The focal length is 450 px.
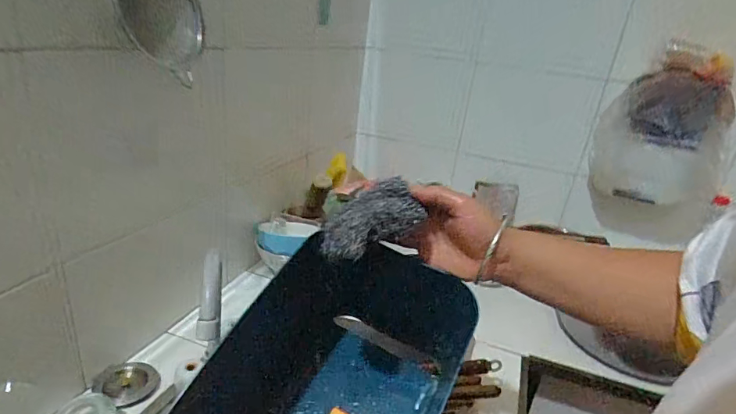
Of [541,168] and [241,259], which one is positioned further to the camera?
[541,168]

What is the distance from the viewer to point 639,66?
44.85 inches

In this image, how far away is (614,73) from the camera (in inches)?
44.45

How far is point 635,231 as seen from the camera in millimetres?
1125

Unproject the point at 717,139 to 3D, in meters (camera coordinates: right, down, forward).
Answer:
(0.764, -0.144, 1.020)

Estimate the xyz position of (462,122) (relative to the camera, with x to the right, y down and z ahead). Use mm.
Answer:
(262, -232, 1292)

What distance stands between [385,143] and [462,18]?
0.493 m

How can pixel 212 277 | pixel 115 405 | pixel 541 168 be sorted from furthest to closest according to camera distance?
1. pixel 541 168
2. pixel 115 405
3. pixel 212 277

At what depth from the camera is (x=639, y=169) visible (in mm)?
1019

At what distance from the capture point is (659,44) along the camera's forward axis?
1128 mm

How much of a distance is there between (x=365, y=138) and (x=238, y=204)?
56.7 cm

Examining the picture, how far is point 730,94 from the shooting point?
1001 mm

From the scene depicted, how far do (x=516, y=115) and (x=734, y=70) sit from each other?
1.565 feet

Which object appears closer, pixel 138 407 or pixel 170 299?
pixel 138 407

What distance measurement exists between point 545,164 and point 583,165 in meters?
0.089

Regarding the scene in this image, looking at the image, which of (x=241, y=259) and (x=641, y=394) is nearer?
(x=641, y=394)

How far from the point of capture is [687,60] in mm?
998

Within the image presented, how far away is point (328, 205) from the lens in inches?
40.04

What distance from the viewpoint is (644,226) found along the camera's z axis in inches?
43.57

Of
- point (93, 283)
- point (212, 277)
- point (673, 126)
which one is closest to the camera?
point (212, 277)

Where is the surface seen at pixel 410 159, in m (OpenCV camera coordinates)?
(0.146, -0.160, 1.609)

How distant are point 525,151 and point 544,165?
6.1 cm

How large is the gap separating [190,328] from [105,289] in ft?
0.681
